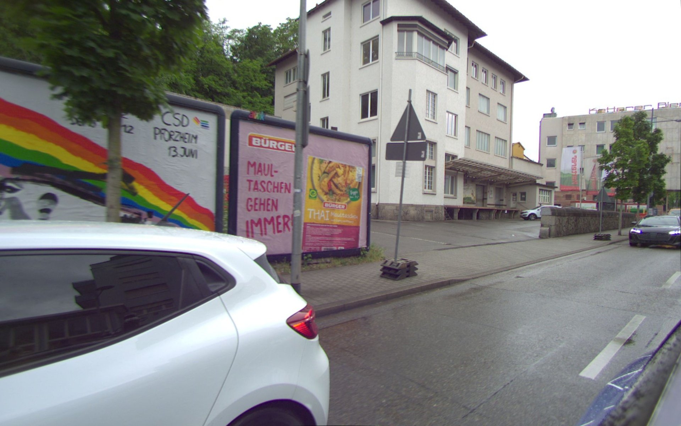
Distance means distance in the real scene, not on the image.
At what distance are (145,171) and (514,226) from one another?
23.1 m

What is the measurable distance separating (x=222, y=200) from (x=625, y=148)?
25.1m

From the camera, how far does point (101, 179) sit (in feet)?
17.2

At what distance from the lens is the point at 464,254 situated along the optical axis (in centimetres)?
1094

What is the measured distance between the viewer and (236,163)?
657 centimetres

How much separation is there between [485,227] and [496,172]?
17.4 metres

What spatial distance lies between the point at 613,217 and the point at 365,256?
28030mm

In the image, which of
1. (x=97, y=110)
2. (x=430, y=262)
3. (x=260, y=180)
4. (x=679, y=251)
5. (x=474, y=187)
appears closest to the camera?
(x=97, y=110)

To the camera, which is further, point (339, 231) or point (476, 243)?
point (476, 243)

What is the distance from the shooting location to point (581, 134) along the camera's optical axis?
52.9 m

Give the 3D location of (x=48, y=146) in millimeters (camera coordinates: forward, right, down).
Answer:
(4842, -3958, -827)

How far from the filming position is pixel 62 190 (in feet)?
16.2

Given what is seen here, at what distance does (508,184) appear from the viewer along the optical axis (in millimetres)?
44727

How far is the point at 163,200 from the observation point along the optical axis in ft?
19.1

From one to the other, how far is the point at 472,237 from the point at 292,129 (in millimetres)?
11347

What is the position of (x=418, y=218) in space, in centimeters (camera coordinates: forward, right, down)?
(2604, 612, 67)

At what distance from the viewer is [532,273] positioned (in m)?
8.44

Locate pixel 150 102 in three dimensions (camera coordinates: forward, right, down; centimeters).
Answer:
(408, -215, -119)

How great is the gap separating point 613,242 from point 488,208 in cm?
1861

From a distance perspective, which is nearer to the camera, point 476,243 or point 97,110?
point 97,110

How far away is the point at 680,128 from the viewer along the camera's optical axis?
157 ft

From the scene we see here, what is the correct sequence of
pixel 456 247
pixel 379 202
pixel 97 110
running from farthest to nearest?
pixel 379 202 → pixel 456 247 → pixel 97 110

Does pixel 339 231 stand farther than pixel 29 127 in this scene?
Yes
